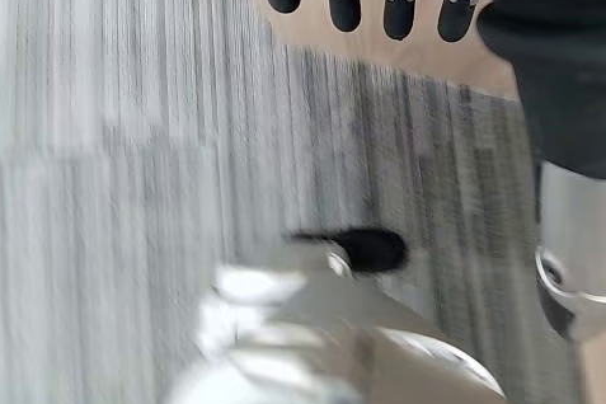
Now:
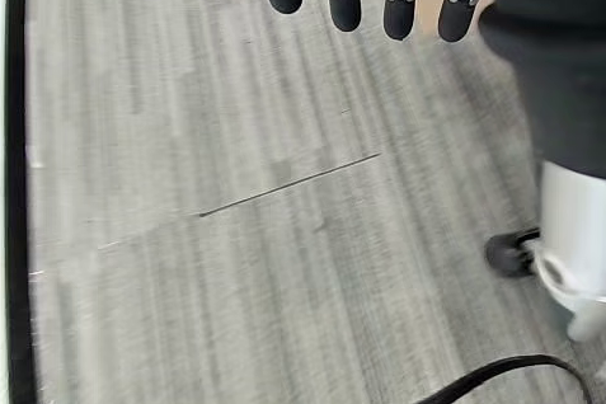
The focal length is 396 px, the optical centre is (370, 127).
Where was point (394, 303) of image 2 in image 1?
[193, 274]
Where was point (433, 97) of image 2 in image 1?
[277, 101]
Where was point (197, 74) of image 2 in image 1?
[38, 5]
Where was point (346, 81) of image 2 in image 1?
[199, 62]
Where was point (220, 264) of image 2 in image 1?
[27, 211]
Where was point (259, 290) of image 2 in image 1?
[65, 242]
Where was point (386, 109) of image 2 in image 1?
[231, 101]
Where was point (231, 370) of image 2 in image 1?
[23, 308]
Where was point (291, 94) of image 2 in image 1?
[139, 58]
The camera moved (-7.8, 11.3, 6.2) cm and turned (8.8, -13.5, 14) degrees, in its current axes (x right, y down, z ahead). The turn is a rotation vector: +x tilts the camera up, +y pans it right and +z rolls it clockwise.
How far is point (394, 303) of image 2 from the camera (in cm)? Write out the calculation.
In image 1: (193, 274)
Lens distortion: small
With the camera's turn undone = (193, 274) rotated by (-8.8, 13.5, -14) degrees = (334, 364)
Shift in y = 364 - 303 = 61 px
Pixels from centre = 364 - 127 = 237 px
Depth = (focal length · move down - pixels from centre · move ahead) / shift = (396 · 11.3 - 237 · 6.2) / 61 = (4474.8 - 1469.4) / 61 = 3005.4 / 61 = 49.3 cm
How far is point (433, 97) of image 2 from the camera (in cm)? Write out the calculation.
In image 1: (277, 101)
Lens distortion: small
With the camera's turn undone = (277, 101) rotated by (-8.8, 13.5, -14) degrees = (375, 173)
Shift in y = 173 - 97 = 76 px
Pixels from centre = 173 - 127 = 46 px
Depth = (focal length · move down - pixels from centre · move ahead) / shift = (396 · 11.3 - 46 · 6.2) / 76 = (4474.8 - 285.2) / 76 = 4189.6 / 76 = 55.1 cm
